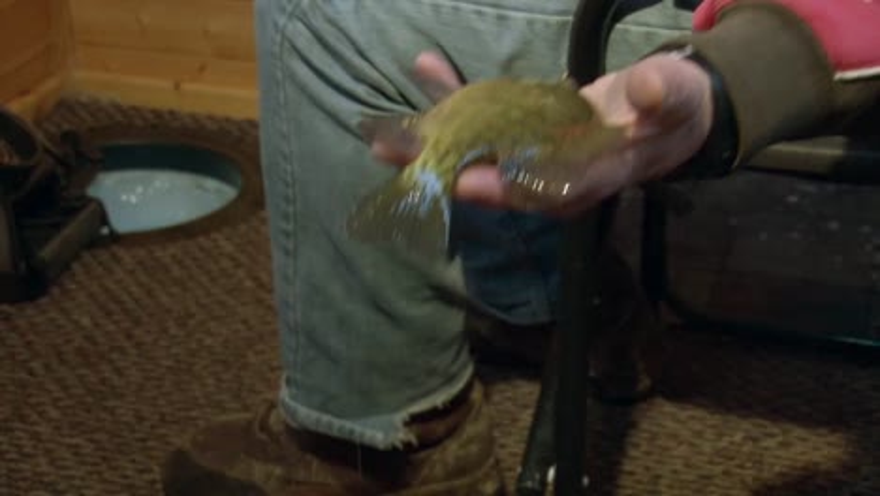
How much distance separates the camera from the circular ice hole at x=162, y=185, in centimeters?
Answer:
268.4 cm.
